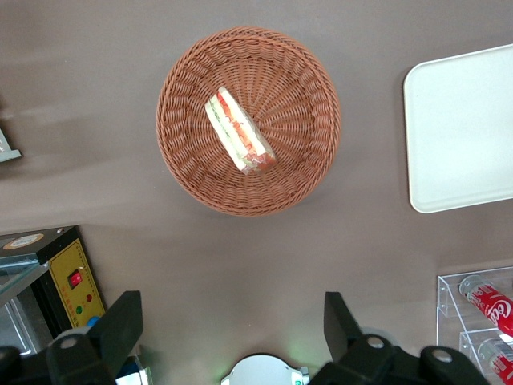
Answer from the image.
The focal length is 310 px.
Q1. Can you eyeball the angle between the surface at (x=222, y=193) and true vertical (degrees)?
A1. 33

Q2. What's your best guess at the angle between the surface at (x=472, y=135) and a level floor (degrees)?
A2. 0

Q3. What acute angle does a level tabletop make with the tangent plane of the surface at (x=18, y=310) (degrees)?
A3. 32

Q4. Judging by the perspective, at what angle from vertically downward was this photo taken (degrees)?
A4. 17

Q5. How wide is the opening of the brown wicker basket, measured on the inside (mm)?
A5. 273

